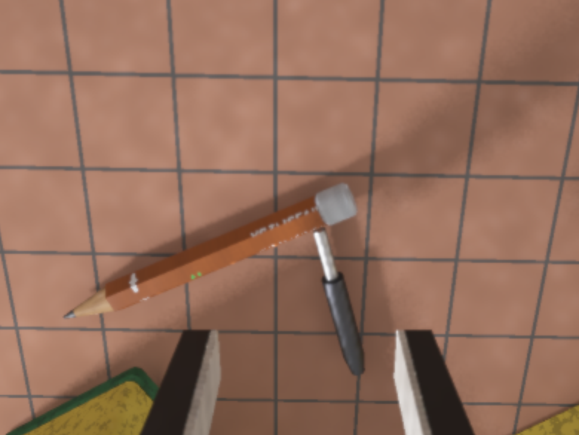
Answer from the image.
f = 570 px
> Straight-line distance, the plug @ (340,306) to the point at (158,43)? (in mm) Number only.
96
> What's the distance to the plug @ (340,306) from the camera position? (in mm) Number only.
183
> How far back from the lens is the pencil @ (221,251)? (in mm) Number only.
173
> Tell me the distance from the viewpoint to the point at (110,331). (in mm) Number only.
199
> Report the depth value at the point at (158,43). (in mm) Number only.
156
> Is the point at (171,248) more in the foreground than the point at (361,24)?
nope
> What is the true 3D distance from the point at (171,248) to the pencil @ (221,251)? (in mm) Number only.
21
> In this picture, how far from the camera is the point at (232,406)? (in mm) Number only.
211
